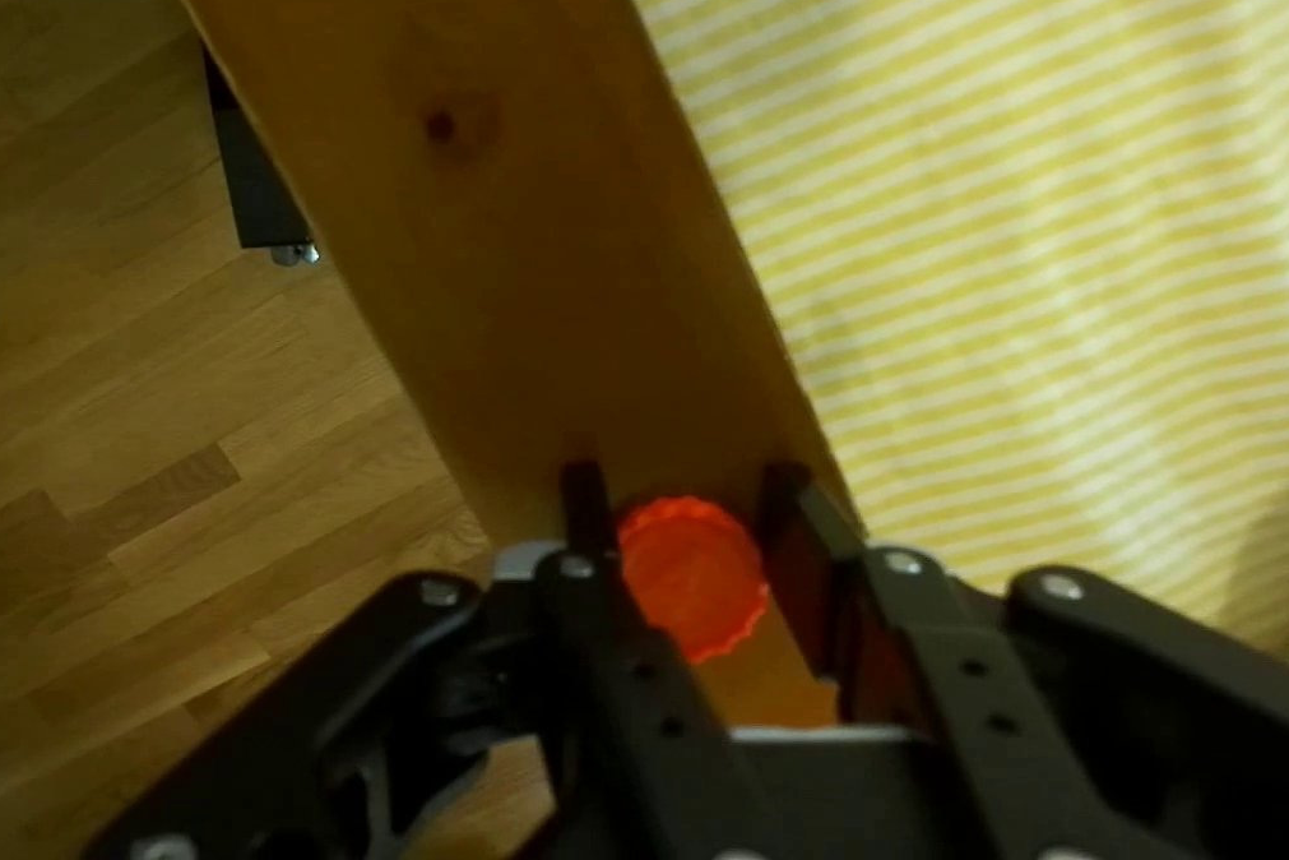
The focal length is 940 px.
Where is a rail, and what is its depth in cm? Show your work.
Position in the image: (568, 235)
Opposite edges: (359, 308), (686, 122)
Apparent size = sqrt((686 - 359)^2 + (308 - 122)^2) = 376 px
Real size ≈ 6.3 cm
Depth = focal length * real size / apparent size = 940 * 6.3 / 376 = 15.8 cm
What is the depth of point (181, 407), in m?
1.102
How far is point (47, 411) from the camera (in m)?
1.108
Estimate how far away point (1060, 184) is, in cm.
25.3
